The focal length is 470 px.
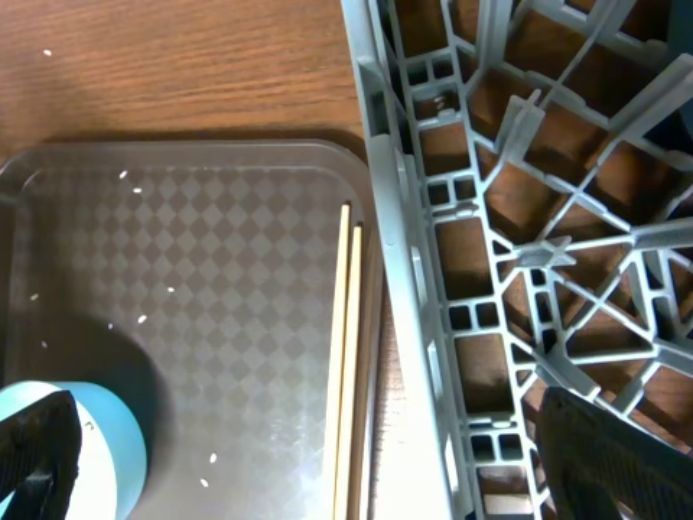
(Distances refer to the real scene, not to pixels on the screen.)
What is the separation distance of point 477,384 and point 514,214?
9.4 cm

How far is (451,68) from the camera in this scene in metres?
0.257

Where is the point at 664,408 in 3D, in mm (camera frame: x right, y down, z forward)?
(156, 73, 241)

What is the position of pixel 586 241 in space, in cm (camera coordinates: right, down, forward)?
(11.6, -0.9, 23.6)

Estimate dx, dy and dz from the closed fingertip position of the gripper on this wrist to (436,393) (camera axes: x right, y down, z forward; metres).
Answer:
(0.041, 0.016, 0.084)

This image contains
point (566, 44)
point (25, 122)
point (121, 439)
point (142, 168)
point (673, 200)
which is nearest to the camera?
point (673, 200)

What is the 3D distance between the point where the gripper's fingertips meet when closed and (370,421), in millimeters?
185

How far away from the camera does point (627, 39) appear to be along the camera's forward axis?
233 mm

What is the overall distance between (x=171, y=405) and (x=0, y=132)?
0.256 m

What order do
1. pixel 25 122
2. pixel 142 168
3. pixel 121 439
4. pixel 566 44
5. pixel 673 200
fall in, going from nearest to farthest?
pixel 673 200
pixel 566 44
pixel 121 439
pixel 142 168
pixel 25 122

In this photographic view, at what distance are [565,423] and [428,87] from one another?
0.683 feet

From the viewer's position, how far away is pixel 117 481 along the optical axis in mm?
277

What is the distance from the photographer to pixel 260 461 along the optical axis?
28.7 centimetres

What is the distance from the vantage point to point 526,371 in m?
0.244

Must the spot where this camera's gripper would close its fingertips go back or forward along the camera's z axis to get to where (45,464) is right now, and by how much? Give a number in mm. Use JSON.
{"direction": "back", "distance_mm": 21}

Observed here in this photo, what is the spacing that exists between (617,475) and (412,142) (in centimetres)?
20.8

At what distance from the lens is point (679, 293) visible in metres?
0.233

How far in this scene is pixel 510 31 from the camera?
0.253 m

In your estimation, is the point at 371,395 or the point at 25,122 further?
the point at 25,122

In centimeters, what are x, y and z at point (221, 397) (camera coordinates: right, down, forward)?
(-8.0, 8.8, 29.5)

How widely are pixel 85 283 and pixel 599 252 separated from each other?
0.322 meters

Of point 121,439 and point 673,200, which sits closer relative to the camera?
point 673,200

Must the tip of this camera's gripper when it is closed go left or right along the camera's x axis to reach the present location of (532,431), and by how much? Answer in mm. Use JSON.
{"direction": "right", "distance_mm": 43}

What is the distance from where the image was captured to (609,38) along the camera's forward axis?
23.6cm

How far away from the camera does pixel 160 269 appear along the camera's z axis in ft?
1.006

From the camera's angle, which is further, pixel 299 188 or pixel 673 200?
pixel 299 188

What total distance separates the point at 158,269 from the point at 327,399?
141 mm
